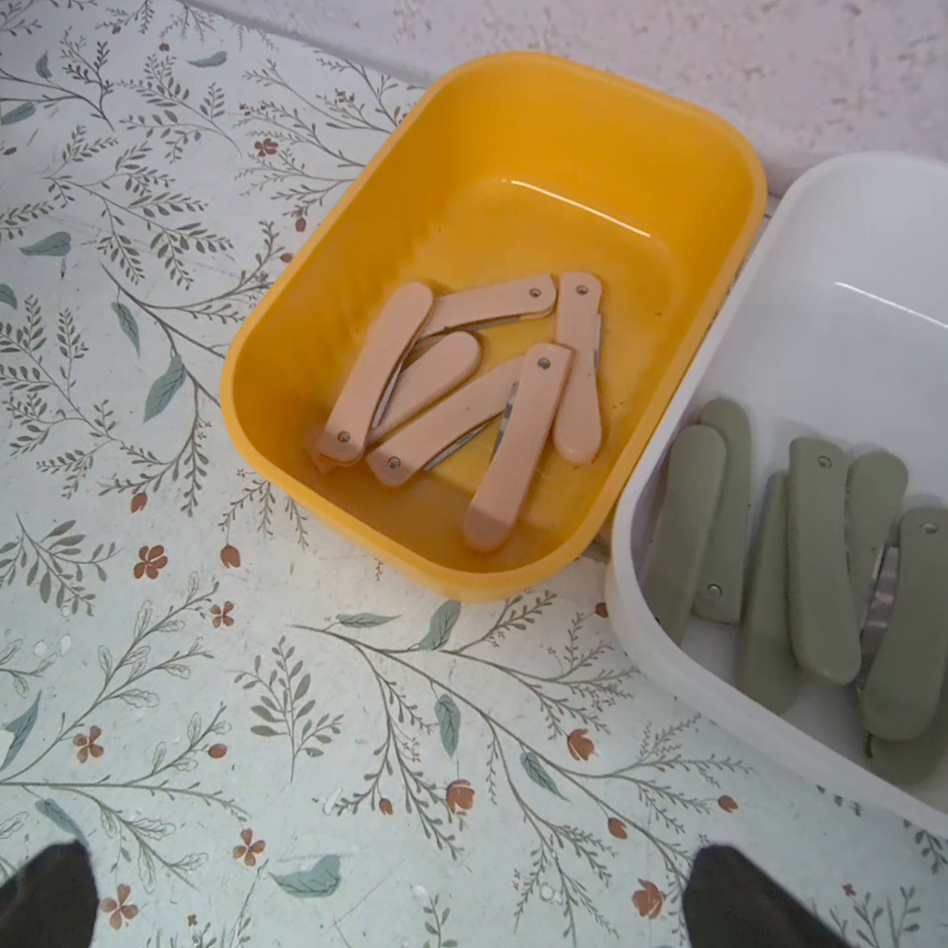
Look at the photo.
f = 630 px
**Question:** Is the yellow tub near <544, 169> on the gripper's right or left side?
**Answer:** Right.

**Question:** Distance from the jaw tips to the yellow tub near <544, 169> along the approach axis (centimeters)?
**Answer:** 33.5 cm.

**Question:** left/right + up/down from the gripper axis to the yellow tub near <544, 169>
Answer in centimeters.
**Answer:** Right 8.3 cm / up 9.9 cm.

